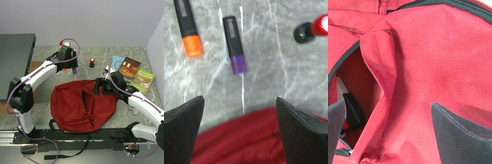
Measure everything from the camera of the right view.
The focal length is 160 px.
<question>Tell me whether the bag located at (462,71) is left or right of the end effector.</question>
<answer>Right</answer>
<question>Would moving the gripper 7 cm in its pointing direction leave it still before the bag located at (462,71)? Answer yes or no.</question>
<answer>No</answer>
